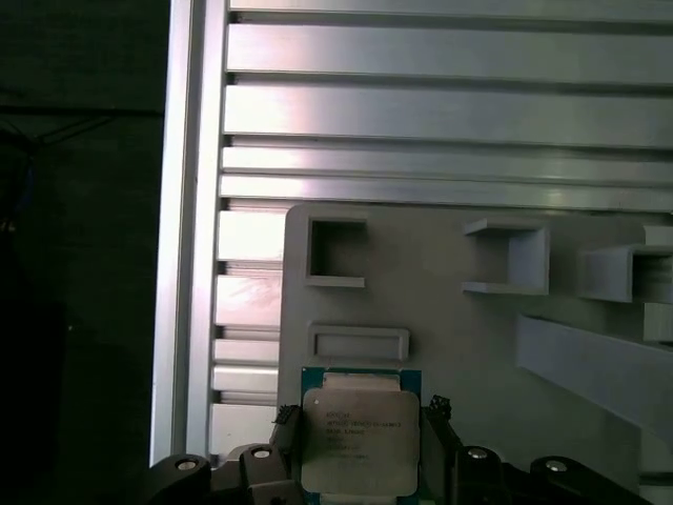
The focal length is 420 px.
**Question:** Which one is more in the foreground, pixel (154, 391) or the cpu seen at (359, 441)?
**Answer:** The cpu seen at (359, 441).

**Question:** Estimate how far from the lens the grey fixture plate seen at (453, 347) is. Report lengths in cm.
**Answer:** About 24.9 centimeters.

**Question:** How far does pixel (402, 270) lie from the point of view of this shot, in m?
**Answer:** About 0.251 meters.

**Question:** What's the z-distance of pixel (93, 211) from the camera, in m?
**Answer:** About 1.120 meters.

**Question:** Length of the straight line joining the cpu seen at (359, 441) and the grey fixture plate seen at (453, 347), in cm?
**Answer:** About 11.6 centimeters.

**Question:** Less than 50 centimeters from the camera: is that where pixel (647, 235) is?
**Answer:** Yes.

